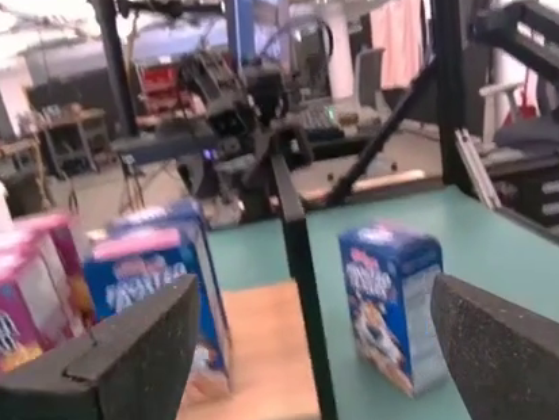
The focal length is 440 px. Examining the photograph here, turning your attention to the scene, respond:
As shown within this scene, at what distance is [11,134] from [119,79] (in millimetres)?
3601

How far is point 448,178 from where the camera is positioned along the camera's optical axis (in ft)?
2.572

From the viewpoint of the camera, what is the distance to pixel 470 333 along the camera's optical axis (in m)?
0.087

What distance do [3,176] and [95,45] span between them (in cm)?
148.7

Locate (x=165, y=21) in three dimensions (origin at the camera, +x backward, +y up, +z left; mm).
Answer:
(-1256, 541, 326)

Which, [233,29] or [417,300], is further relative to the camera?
[233,29]

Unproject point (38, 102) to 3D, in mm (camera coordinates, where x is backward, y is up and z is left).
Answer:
(-4150, 1025, 2297)

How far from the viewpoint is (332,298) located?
1.663ft

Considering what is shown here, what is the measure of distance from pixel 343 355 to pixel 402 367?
0.246 feet

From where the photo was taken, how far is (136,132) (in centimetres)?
125.8

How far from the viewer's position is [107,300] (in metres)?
0.280

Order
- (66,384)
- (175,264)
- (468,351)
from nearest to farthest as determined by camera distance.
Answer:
(66,384)
(468,351)
(175,264)

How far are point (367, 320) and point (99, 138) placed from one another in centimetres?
449.7

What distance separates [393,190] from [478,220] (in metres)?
0.190

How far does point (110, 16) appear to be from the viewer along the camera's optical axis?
3.856ft

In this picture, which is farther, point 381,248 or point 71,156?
point 71,156

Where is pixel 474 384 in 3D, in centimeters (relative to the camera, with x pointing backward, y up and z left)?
(-8.6, -3.4, -3.9)

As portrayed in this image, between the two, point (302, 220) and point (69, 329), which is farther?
point (69, 329)

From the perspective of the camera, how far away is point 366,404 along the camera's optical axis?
0.346 metres

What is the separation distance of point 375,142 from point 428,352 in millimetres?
505

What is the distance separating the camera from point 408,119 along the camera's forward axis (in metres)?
0.788

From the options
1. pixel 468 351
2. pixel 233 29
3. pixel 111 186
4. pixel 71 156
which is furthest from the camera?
pixel 71 156

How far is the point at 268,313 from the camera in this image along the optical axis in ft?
1.374
